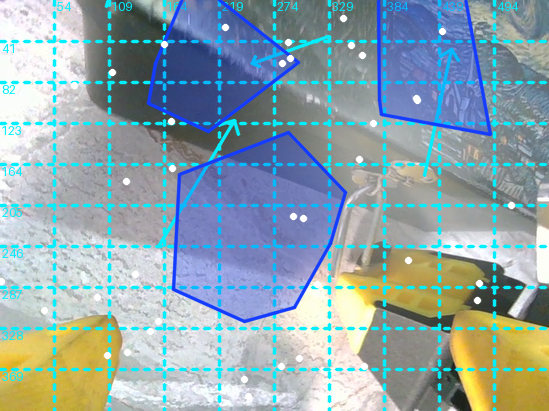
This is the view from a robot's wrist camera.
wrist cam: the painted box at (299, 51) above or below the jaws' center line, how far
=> Up 0.070 m.
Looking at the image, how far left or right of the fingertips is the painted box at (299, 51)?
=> Right 0.004 m.
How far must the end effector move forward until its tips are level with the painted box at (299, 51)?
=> 0.037 m.
